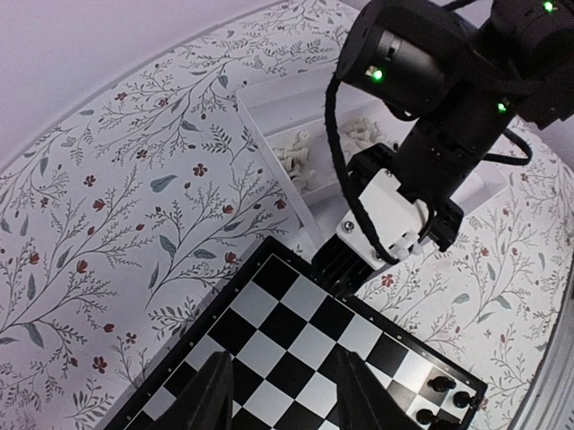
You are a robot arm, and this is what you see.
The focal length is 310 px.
How far does the camera sit from the surface at (222,238)? (in millimetres) Just the number. 303
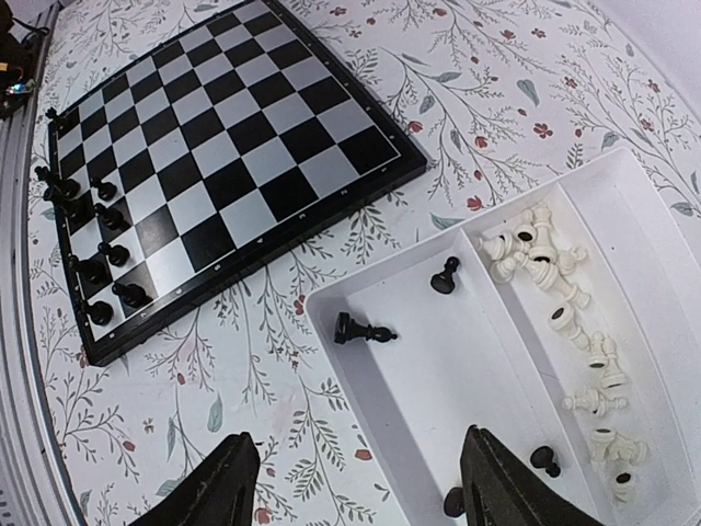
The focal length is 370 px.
How far does the camera sit from the surface at (101,272)? (in millimetres) Just the number. 234
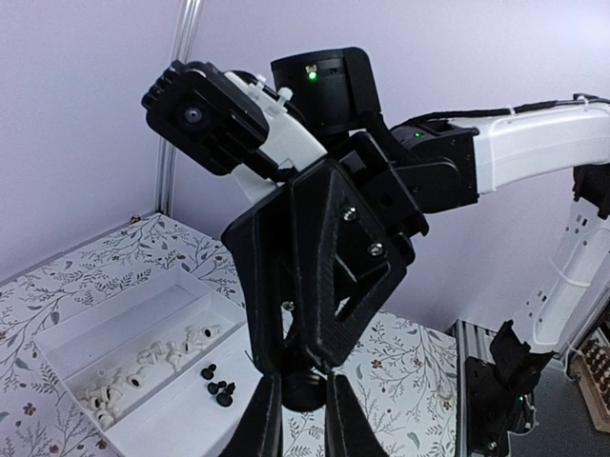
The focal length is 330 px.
How far does the camera sit from the surface at (221,308)? (in millimetres) Just the number. 473
